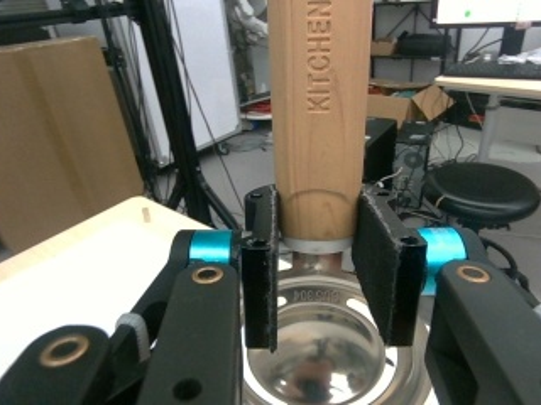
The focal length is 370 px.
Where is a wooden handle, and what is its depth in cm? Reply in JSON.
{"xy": [320, 29], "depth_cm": 8.7}
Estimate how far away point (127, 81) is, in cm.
131.2
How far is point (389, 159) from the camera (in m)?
1.792
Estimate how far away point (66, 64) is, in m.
1.707
